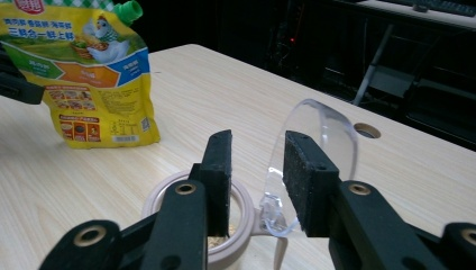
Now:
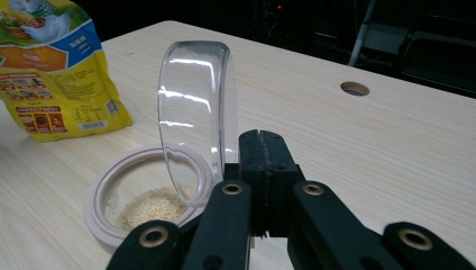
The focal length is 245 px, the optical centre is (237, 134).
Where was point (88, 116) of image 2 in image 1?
[123, 130]
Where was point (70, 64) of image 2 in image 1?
[119, 83]
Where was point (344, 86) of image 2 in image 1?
[356, 126]
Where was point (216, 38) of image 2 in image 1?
[235, 66]
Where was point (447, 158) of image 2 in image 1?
[453, 208]
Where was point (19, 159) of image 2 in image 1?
[54, 162]
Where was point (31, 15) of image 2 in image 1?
[99, 39]
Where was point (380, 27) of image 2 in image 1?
[386, 70]
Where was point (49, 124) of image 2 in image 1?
[86, 133]
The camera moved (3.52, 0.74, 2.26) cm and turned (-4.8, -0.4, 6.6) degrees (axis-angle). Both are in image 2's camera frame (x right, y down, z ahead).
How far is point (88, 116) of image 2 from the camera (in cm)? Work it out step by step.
Same point in image 1: (123, 130)
Lens distortion: small
With the camera's turn undone = (123, 130) rotated by (4.8, 0.4, -6.6) degrees = (124, 123)
Disparity in x = 124 − 88 = 36 px
Pixels from centre = 124 − 237 = -113 px
Depth = (focal length × move right − pixels from centre × move ahead) ÷ disparity = (245 × 3.52 − (-113) × 2.26) ÷ 36 = (862.4 − (-255.38)) ÷ 36 = 1117.78 ÷ 36 = 31.0 cm
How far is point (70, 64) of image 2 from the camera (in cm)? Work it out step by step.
Same point in image 1: (119, 83)
Lens distortion: small
With the camera's turn undone = (119, 83) rotated by (4.8, 0.4, -6.6) degrees = (113, 76)
Disparity in x = 113 − 70 = 43 px
Pixels from centre = 113 − 237 = -124 px
Depth = (focal length × move right − pixels from centre × move ahead) ÷ disparity = (245 × 3.52 − (-124) × 2.26) ÷ 43 = (862.4 − (-280.24)) ÷ 43 = 1142.64 ÷ 43 = 26.6 cm
